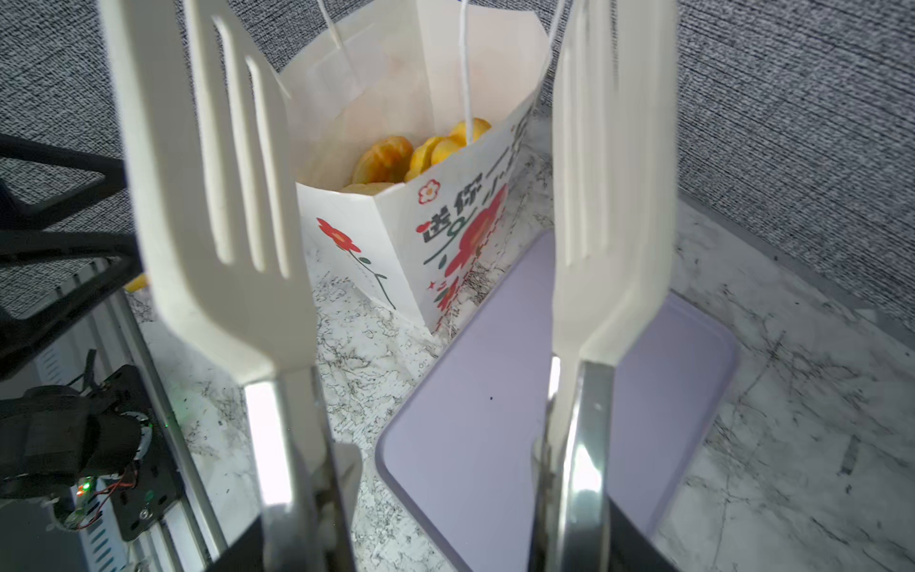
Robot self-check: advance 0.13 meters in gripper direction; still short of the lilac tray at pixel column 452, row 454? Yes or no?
yes

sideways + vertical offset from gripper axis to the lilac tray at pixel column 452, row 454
0.006 meters right / 0.247 meters down

